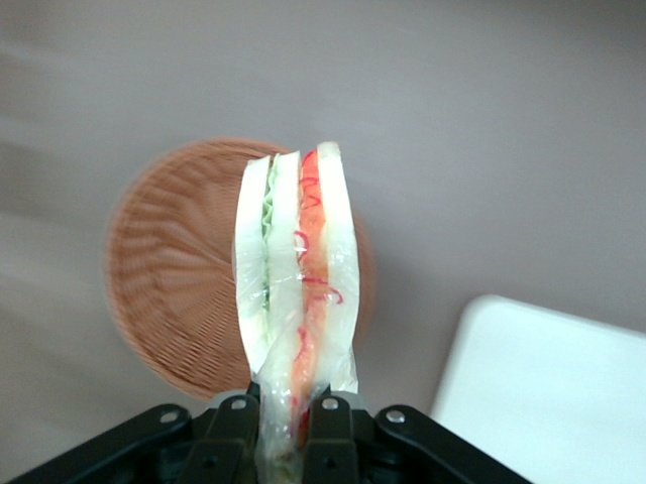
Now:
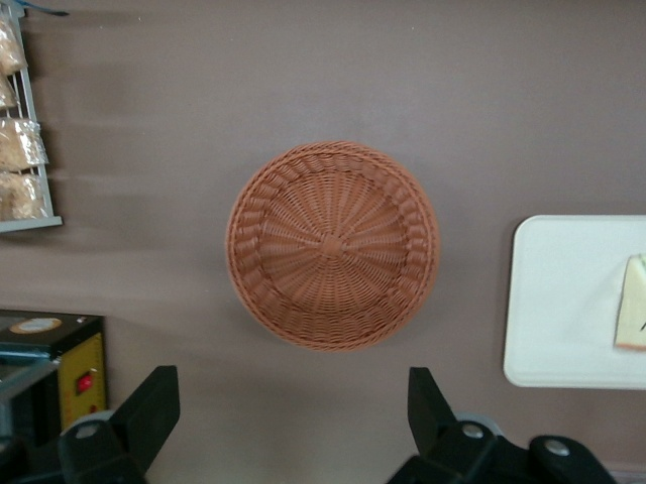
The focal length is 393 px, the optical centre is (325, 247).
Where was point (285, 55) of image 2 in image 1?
[243, 27]
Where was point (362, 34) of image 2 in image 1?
[341, 25]
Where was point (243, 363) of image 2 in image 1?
[112, 381]
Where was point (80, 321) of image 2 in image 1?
out of view
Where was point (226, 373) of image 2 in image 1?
[89, 388]
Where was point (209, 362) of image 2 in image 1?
[72, 369]
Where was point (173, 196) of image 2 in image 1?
[72, 161]
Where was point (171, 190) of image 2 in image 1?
[71, 153]
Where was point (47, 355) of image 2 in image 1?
out of view
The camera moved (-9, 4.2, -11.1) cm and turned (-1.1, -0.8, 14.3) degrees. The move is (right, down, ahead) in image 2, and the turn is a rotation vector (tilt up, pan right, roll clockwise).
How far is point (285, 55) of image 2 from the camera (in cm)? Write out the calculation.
In image 1: (243, 27)
Lens distortion: small
With the camera's turn undone = (243, 27) rotated by (1.1, 0.8, -14.3) degrees = (195, 45)
Disparity in x = 195 − 285 = -90 px
Pixels from centre = 195 − 325 = -130 px
Depth = (focal length × move right − pixels from centre × move ahead) ÷ disparity = (393 × (-9) − (-130) × (-11.1)) ÷ (-90) = (-3537 − 1443) ÷ (-90) = -4980 ÷ (-90) = 55.3 cm
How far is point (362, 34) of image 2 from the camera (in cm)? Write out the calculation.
In image 1: (341, 25)
Lens distortion: small
With the camera's turn undone = (341, 25) rotated by (1.1, 0.8, -14.3) degrees = (290, 17)
Disparity in x = 290 − 362 = -72 px
Pixels from centre = 290 − 325 = -35 px
Depth = (focal length × move right − pixels from centre × move ahead) ÷ disparity = (393 × (-9) − (-35) × (-11.1)) ÷ (-72) = (-3537 − 388.5) ÷ (-72) = -3925.5 ÷ (-72) = 54.5 cm
